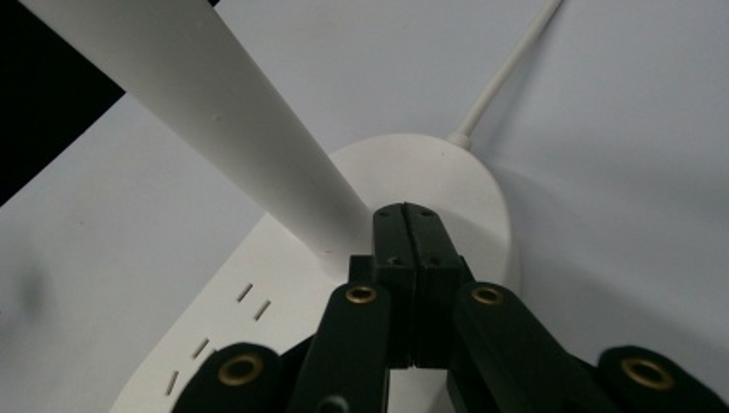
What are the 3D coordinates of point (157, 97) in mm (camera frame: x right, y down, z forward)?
(-37, -20, 67)

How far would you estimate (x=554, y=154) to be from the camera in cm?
14.8

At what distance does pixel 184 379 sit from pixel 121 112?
1.198 feet

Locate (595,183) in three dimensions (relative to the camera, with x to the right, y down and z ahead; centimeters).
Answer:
(8.4, -0.8, 13.5)

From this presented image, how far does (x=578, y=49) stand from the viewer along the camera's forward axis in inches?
6.75

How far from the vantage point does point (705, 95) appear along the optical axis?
0.440 feet

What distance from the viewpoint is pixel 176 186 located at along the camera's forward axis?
0.262m

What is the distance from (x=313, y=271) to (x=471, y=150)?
0.090 meters

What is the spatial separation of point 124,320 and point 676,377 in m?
0.241

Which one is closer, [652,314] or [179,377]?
[652,314]

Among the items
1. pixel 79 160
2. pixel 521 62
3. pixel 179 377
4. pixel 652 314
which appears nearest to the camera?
pixel 652 314

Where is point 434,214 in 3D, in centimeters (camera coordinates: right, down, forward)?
(2.0, 0.2, 10.6)

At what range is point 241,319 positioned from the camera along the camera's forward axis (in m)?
0.132

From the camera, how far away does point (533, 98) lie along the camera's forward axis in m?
0.167

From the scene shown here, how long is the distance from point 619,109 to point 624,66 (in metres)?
0.024

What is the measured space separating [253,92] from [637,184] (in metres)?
0.129

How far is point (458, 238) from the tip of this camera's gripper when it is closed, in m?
0.020

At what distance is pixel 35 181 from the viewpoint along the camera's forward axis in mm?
390

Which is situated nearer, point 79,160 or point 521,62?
point 521,62

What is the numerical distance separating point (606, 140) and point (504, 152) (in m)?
0.037

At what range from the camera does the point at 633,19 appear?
0.546 feet

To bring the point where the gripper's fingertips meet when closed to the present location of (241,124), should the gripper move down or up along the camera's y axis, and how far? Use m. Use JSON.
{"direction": "up", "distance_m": 0.023}

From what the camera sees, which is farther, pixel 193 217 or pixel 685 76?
pixel 193 217

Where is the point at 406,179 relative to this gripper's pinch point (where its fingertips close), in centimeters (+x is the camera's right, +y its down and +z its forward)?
(0.6, -1.6, 2.2)

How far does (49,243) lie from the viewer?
0.991ft

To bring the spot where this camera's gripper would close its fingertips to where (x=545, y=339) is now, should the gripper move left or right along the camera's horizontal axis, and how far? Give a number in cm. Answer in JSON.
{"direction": "right", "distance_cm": 1.9}

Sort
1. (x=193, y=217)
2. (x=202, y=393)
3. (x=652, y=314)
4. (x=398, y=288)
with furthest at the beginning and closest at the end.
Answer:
1. (x=193, y=217)
2. (x=652, y=314)
3. (x=398, y=288)
4. (x=202, y=393)
